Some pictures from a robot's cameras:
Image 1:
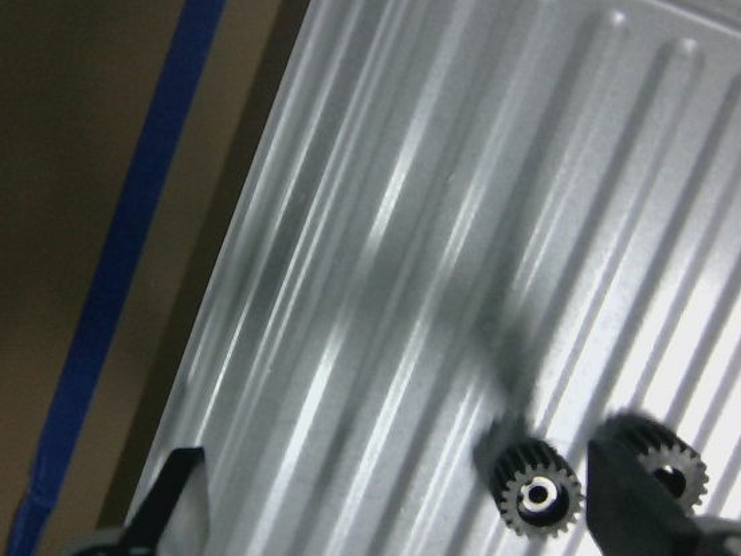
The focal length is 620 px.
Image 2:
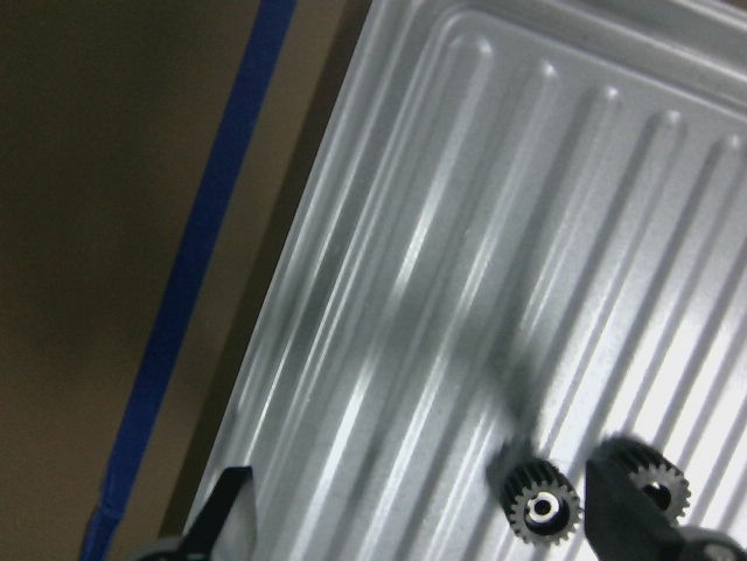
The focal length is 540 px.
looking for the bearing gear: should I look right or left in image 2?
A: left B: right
B

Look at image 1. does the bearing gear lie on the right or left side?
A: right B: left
A

